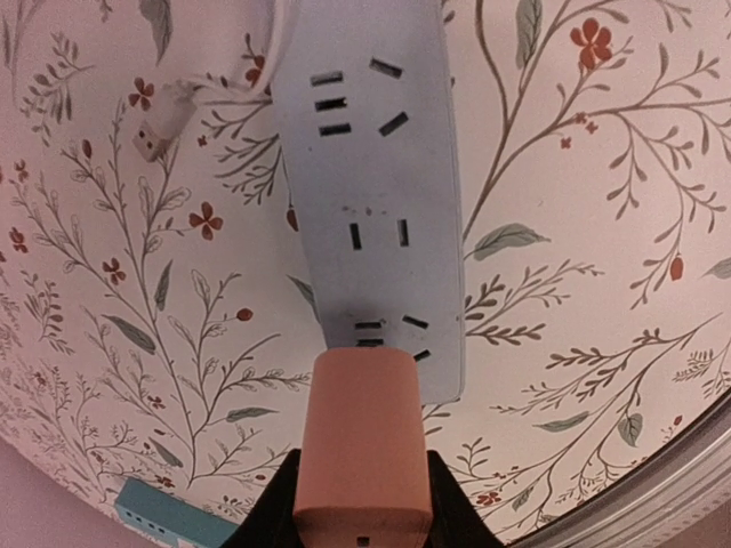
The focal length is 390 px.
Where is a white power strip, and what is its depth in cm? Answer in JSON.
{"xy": [361, 86], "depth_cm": 8.5}
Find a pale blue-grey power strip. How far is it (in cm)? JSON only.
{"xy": [145, 508], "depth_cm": 24.3}
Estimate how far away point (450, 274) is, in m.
0.104
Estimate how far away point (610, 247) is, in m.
0.121
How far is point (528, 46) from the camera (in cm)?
9.6
